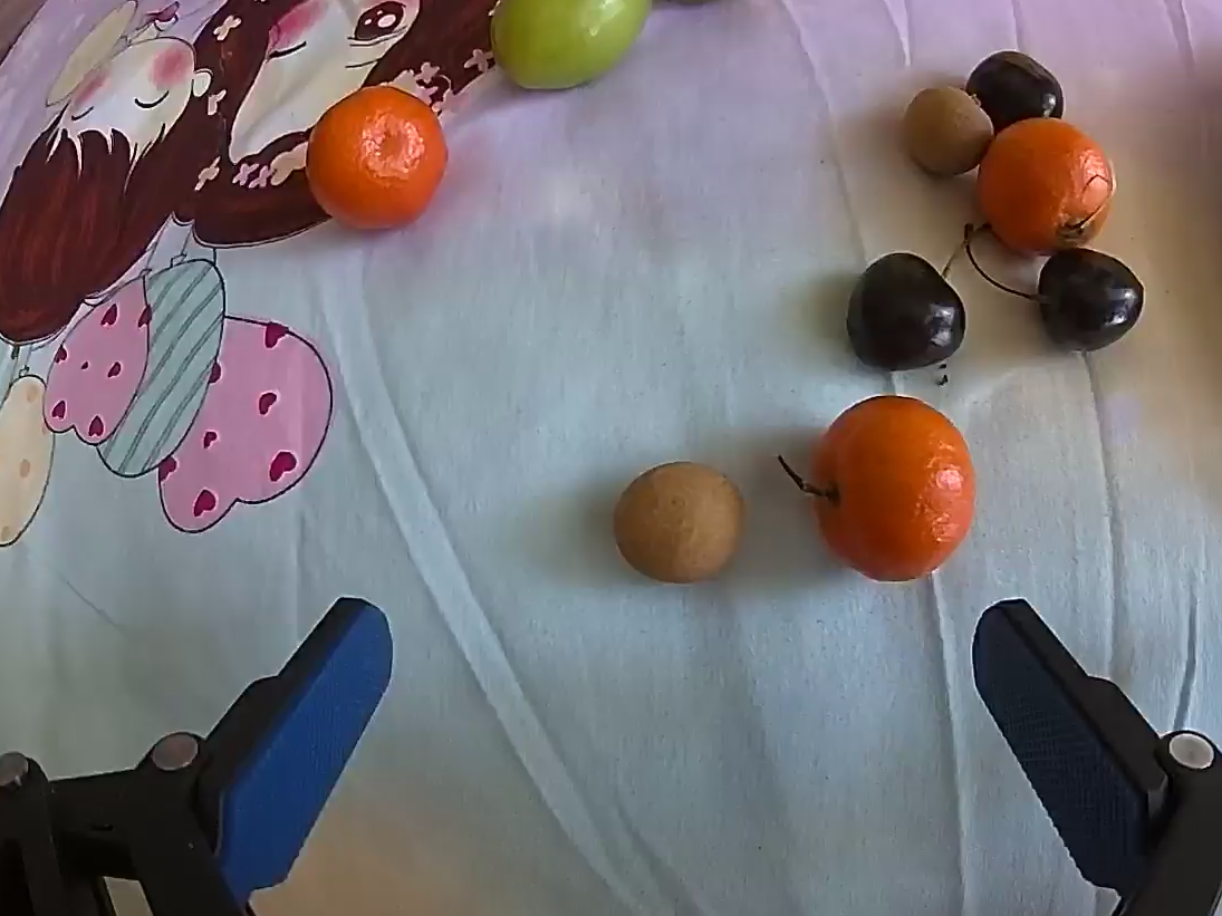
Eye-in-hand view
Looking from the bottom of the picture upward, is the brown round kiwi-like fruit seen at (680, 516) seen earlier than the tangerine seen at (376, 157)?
yes
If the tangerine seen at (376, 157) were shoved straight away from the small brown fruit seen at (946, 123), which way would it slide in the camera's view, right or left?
left
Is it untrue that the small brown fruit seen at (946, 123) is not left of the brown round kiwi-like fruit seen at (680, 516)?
no
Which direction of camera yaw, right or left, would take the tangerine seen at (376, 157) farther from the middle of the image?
right
